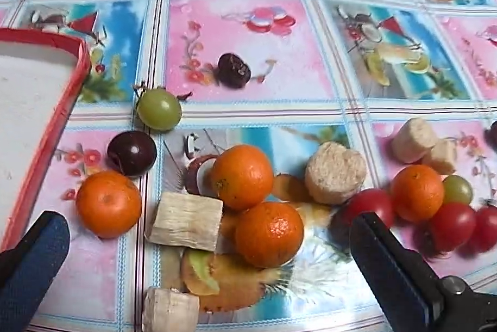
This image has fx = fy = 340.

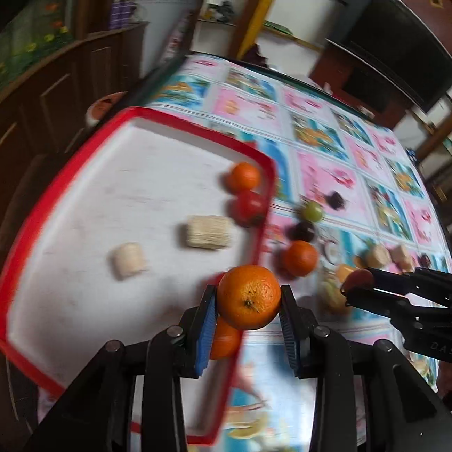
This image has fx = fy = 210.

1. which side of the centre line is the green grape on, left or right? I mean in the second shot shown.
right
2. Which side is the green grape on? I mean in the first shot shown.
left
